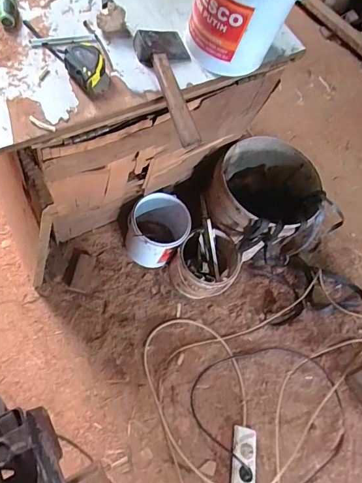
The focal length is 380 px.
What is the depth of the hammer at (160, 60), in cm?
70.9
